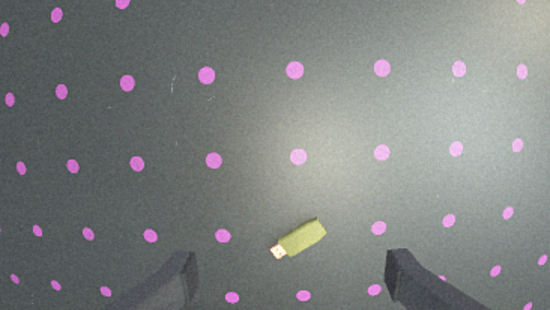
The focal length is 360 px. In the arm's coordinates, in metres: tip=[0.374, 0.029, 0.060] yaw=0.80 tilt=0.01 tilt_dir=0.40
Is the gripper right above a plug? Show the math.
Plug: at (299, 238)
Going straight down, the gripper lands at: (289, 216)
Offset right in the image ≈ 0.006 m
Offset up in the image ≈ -0.010 m
Image right, in the arm's axes = (cos(yaw), sin(yaw)) = (cos(0.80), sin(0.80)) = (0.697, 0.717)
Image up, in the arm's axes = (-sin(yaw), cos(yaw)) = (-0.717, 0.697)
Move = offset right * image right + offset up * image up = 0.006 * (0.697, 0.717) + (-0.010) * (-0.717, 0.697) = (0.011, -0.003) m
Target = tip + move = (0.374, 0.029) + (0.011, -0.003) = (0.385, 0.026) m
Distance to move = sqrt(0.011^2 + (-0.003)^2) = 0.011 m
Lined up (within 0.02 m)? 0.011 < 0.02, so yes
